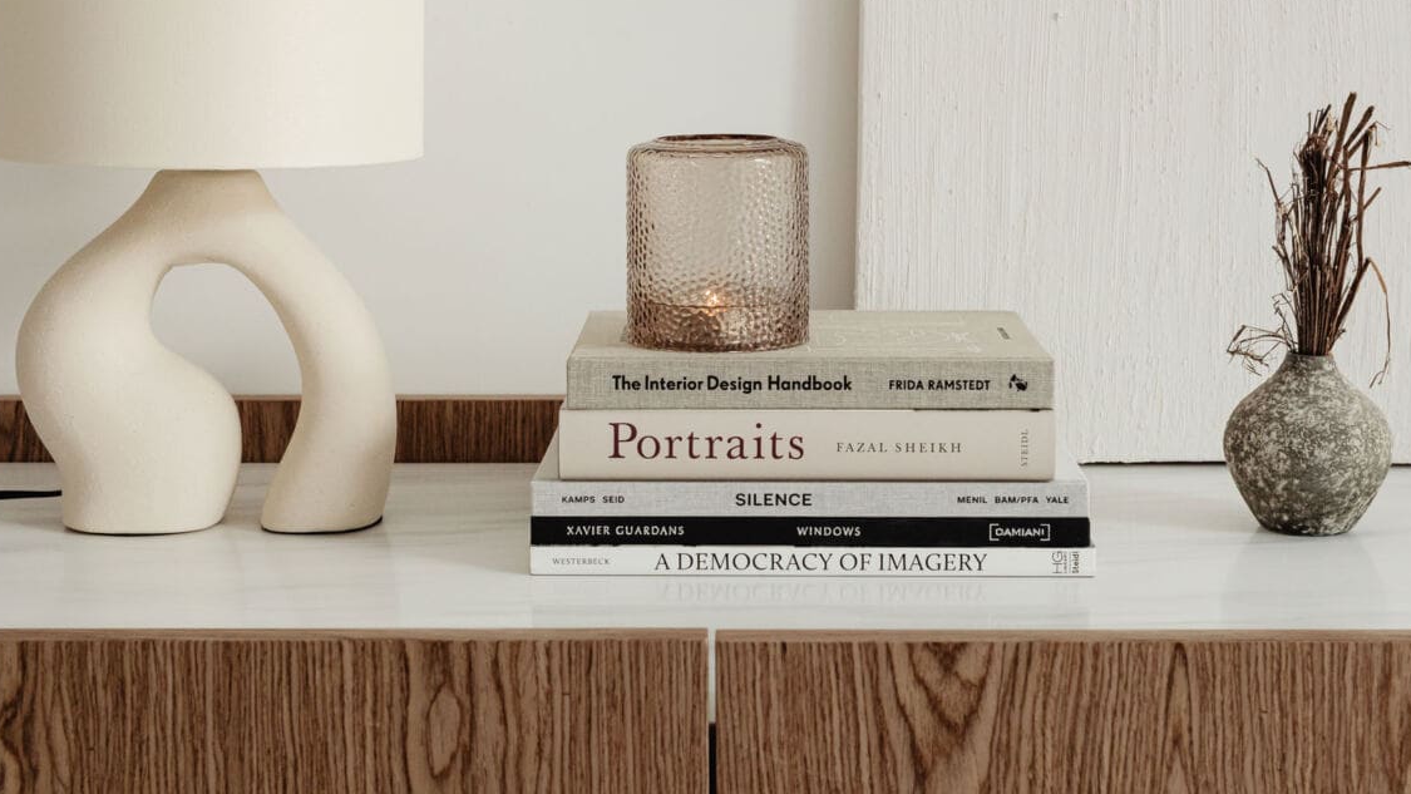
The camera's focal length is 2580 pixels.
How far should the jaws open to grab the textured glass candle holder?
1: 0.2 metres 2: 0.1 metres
2
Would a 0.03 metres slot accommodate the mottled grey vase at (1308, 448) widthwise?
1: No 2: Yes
1
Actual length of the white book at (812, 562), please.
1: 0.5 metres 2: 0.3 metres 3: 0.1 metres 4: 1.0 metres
2
